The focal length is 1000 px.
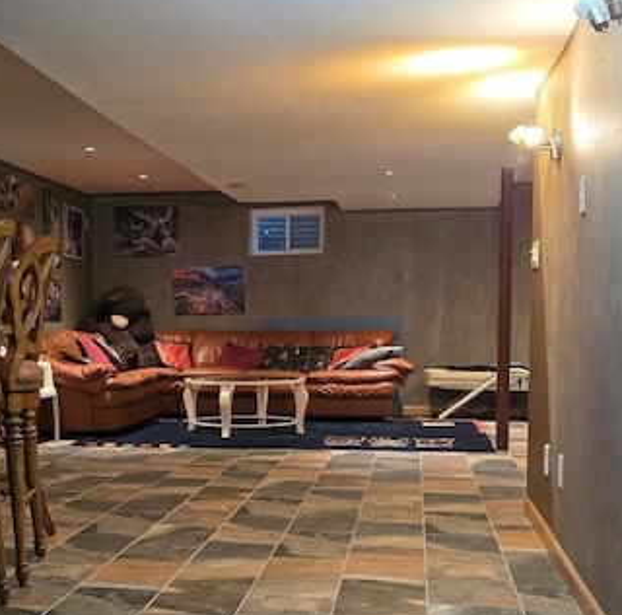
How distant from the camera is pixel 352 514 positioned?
15.2 feet

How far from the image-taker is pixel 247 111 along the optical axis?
5731 millimetres

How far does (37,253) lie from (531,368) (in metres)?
2.42

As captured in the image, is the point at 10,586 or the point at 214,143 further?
the point at 214,143

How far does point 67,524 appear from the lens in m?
4.23

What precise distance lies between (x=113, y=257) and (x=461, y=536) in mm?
8044

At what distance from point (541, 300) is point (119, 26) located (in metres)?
2.11

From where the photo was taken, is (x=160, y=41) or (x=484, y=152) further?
(x=484, y=152)

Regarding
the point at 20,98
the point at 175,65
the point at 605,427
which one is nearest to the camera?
the point at 605,427

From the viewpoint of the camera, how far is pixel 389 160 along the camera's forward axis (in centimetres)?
775

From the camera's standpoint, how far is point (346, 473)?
6.01 meters

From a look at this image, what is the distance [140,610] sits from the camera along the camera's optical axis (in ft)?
9.68

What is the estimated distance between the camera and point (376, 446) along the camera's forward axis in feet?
24.2

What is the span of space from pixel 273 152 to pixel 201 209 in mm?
4369

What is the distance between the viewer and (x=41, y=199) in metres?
9.89

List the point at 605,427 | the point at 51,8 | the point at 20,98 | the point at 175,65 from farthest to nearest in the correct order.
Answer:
the point at 20,98, the point at 175,65, the point at 51,8, the point at 605,427

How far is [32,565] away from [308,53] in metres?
2.47

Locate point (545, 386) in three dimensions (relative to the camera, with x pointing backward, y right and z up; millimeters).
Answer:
(-4358, 986, -341)

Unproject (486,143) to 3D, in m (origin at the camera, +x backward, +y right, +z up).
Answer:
(-7.06, 1.17, 1.09)

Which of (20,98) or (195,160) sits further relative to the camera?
(195,160)

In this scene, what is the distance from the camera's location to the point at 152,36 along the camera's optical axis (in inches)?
164

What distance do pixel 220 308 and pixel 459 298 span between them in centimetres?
267

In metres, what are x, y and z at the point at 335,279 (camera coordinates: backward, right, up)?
(-11.40, 0.26, 0.30)
